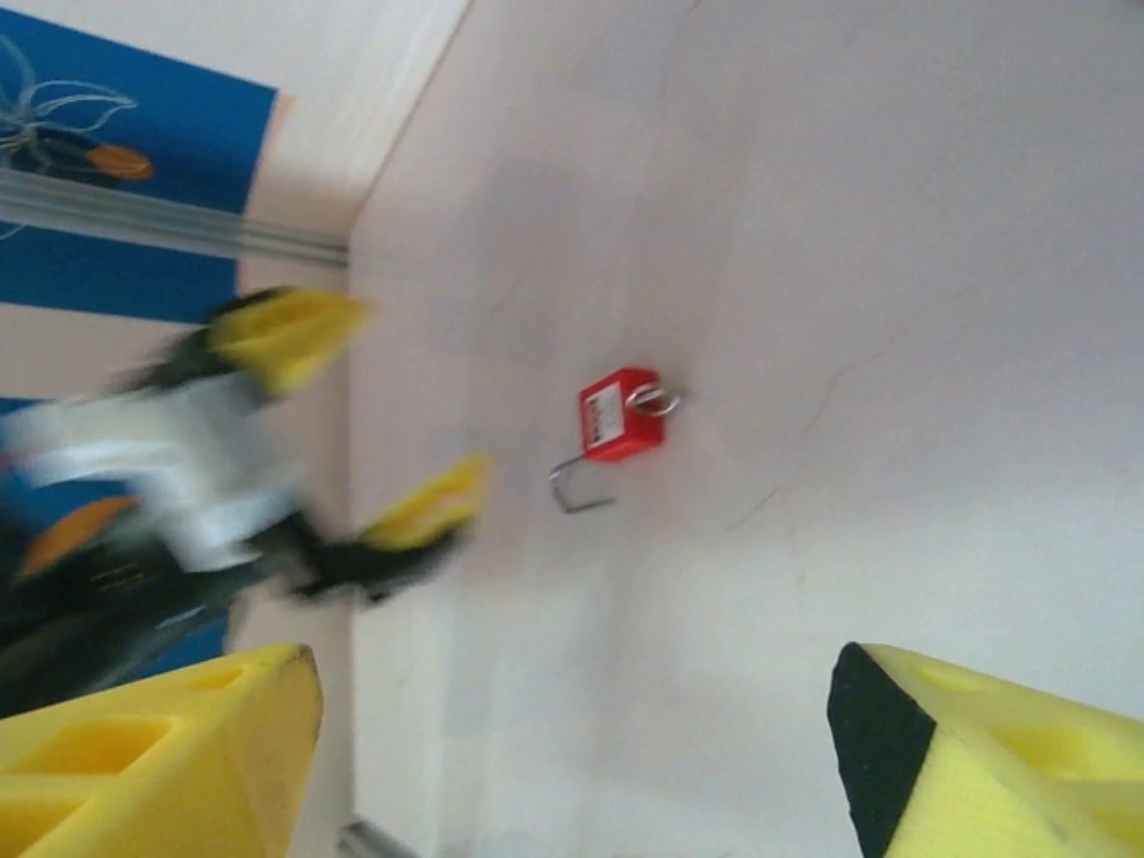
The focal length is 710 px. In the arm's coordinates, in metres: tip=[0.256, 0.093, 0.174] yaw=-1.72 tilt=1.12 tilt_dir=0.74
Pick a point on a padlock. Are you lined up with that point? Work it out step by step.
Padlock: pixel (626, 410)
Where the gripper would land if lowered vertically: (1118, 607)
Offset right in the picture ≈ -0.185 m
Offset up in the picture ≈ 0.076 m
Picture right, in the arm's axes = (cos(yaw), sin(yaw)) = (cos(-1.72), sin(-1.72)) = (-0.149, -0.989)
Picture up, in the arm's axes = (-sin(yaw), cos(yaw)) = (0.989, -0.149)
Move = offset right * picture right + offset up * picture up = -0.185 * (-0.149, -0.989) + 0.076 * (0.989, -0.149) = (0.103, 0.172) m
Goal = tip + move = (0.256, 0.093) + (0.103, 0.172) = (0.359, 0.265) m
Distance to move = sqrt(0.103^2 + 0.172^2) = 0.200 m
Lined up (within 0.02 m)? 0.200 >= 0.02, so no
